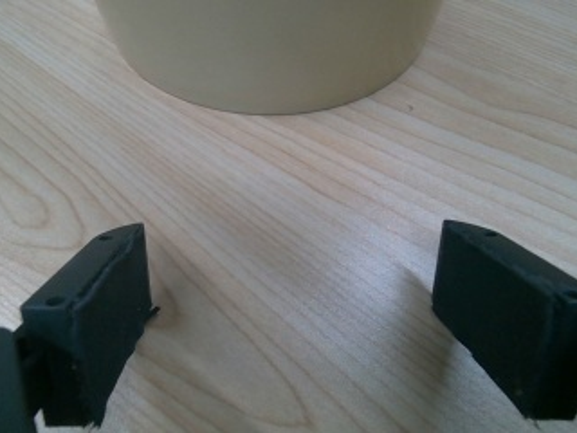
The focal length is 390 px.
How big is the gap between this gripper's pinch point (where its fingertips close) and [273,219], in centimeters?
0.8

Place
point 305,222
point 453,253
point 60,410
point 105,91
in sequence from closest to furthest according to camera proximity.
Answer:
point 60,410 → point 453,253 → point 305,222 → point 105,91

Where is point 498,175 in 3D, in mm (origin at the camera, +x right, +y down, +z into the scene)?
(67, -13, 130)

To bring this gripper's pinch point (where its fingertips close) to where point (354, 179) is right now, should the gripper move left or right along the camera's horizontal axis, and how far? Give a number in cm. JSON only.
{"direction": "right", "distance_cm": 2.0}

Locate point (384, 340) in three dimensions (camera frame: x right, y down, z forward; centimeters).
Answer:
(2.4, 3.1, 10.2)

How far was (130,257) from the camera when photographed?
0.248ft

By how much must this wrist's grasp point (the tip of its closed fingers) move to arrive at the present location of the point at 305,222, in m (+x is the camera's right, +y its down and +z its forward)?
(0.005, -0.005, 0.004)

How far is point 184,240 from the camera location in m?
0.111

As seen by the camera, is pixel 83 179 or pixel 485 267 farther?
pixel 83 179

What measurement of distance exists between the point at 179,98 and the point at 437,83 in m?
0.094

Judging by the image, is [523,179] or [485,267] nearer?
[485,267]

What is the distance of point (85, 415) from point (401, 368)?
0.072 metres

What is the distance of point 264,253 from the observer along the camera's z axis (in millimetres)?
111

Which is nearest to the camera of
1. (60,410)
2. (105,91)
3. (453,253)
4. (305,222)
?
(60,410)

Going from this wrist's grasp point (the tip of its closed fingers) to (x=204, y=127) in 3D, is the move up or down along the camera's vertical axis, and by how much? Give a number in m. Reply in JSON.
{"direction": "up", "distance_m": 0.037}

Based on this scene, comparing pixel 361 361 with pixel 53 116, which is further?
pixel 53 116

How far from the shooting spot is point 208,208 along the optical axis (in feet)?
0.383

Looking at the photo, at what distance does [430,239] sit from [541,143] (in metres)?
0.057

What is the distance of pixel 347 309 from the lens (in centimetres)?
10.5

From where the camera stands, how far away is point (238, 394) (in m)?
0.093

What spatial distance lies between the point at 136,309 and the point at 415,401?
0.224 feet

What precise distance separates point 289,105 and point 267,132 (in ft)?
0.038

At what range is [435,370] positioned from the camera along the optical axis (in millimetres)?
99

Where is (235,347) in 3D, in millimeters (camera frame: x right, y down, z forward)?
(-13, 33, 98)

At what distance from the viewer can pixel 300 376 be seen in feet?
0.315

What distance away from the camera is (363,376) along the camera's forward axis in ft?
0.318

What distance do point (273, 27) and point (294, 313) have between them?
0.252ft
